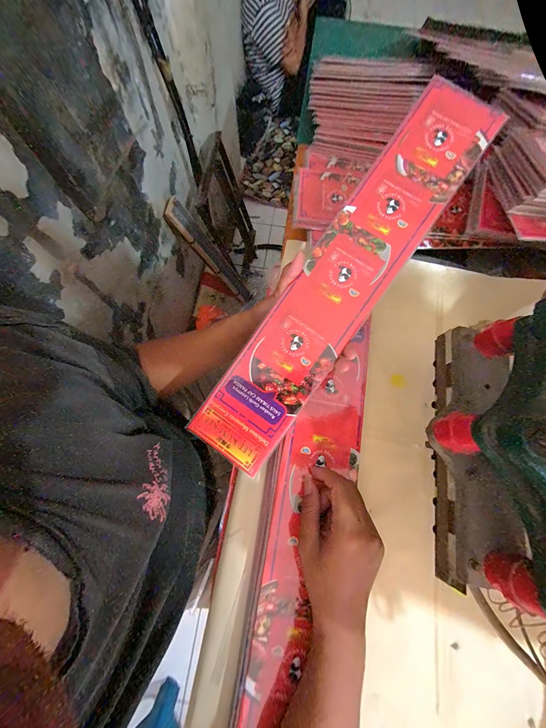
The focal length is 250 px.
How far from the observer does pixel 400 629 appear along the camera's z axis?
0.309 metres

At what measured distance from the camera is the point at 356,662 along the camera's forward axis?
0.252 m

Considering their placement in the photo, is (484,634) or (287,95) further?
(287,95)

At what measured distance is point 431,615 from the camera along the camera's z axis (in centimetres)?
31.4

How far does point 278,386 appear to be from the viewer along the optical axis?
32.5cm

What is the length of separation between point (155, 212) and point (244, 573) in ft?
3.003

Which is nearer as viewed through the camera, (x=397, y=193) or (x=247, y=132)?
(x=397, y=193)

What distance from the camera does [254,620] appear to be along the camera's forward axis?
0.949ft

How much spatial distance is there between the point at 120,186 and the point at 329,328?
0.656 metres

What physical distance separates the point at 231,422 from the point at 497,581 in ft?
0.946

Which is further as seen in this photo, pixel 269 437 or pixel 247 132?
pixel 247 132

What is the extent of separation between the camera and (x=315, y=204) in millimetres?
437

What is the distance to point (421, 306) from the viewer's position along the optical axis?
438 millimetres

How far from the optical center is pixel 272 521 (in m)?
0.323

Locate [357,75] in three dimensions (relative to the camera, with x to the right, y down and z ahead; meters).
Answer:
(0.181, -0.618, 0.545)

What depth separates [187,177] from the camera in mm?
925

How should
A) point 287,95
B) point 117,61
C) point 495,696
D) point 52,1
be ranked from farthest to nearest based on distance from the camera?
point 287,95, point 117,61, point 52,1, point 495,696

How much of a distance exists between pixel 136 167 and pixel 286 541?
891 millimetres

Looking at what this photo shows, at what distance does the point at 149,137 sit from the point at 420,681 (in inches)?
46.84

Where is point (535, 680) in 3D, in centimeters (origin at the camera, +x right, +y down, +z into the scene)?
(30.2, 36.5, 29.2)

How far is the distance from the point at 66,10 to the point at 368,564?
0.916 meters

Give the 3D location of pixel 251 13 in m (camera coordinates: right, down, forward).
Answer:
(-0.107, -1.736, 1.257)

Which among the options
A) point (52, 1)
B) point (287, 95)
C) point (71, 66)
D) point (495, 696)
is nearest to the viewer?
point (495, 696)
